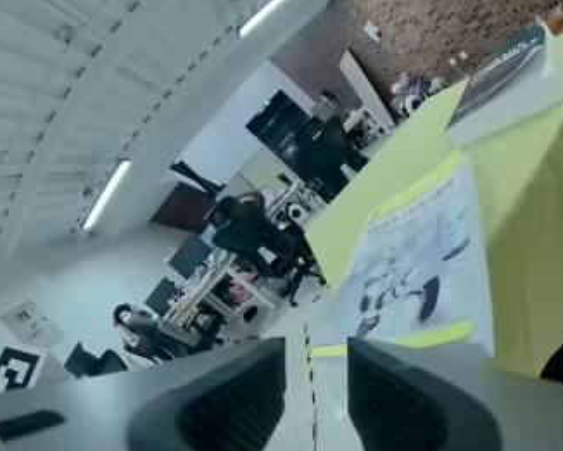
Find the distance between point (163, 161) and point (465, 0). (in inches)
approx 189.0 in
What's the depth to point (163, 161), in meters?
4.298 m.
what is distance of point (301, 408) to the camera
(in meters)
Depth: 1.326 m.
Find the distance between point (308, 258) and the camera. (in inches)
The camera is 98.8 in from point (308, 258).
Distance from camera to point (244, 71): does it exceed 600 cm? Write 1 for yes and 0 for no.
0
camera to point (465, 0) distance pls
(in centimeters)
174.5 cm, roughly.
